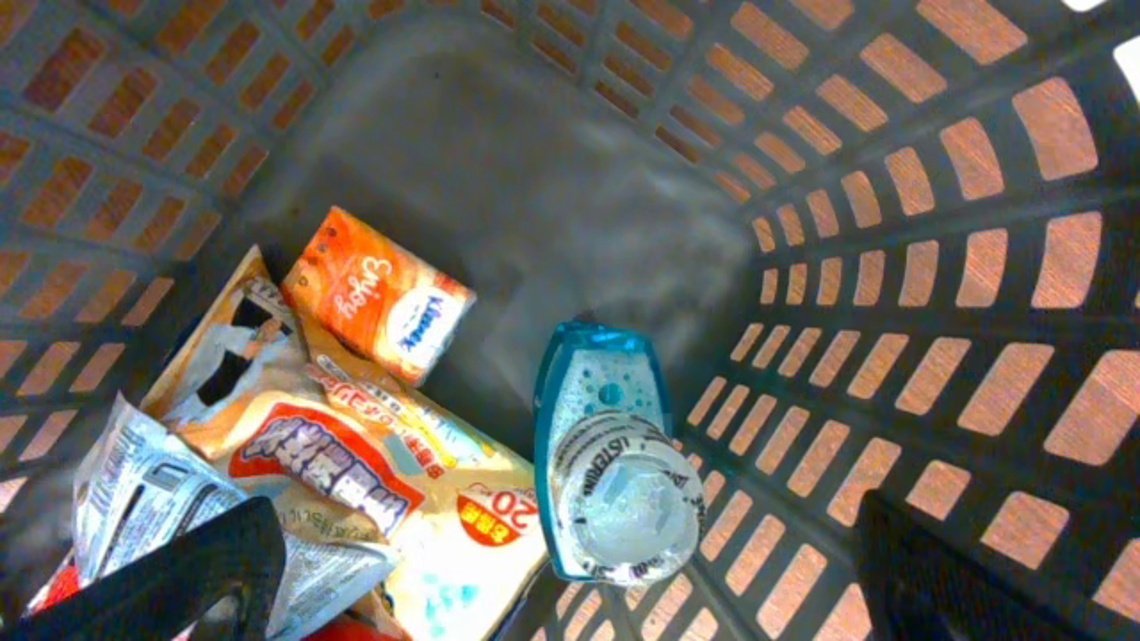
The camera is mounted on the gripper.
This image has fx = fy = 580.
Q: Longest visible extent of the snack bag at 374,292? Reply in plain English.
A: At its longest, the snack bag at 374,292 measures roughly 7.6 centimetres.
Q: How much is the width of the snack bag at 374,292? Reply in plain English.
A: The physical width of the snack bag at 374,292 comes out to 4.8 centimetres.
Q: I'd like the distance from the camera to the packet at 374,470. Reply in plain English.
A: The camera's distance to the packet at 374,470 comes out to 24.6 centimetres.
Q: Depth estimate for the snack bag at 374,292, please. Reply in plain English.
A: Along the camera's viewing axis, the snack bag at 374,292 is 25.8 centimetres out.
